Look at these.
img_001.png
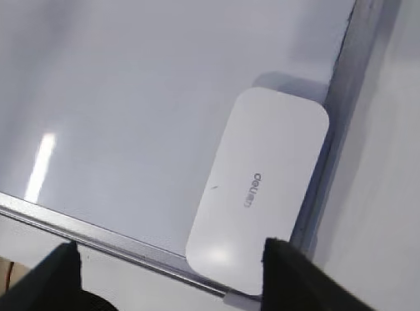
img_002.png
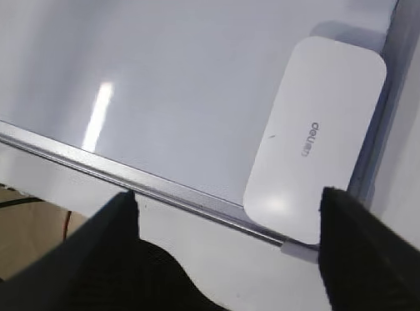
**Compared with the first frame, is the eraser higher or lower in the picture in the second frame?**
higher

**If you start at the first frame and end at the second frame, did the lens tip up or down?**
down

